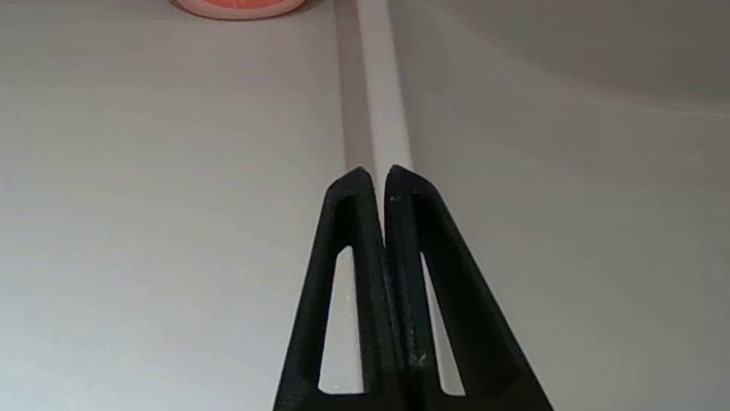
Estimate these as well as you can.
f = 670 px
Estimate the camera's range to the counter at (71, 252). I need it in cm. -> Around 33.1 cm
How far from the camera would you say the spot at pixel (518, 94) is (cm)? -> Around 49.6 cm
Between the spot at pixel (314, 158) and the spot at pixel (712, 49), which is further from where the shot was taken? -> The spot at pixel (712, 49)
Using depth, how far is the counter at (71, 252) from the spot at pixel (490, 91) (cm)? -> Around 30.4 cm
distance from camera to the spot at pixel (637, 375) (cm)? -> Around 36.0 cm
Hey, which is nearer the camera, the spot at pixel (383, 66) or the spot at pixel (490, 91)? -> The spot at pixel (383, 66)
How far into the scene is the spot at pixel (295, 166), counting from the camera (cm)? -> Around 37.7 cm
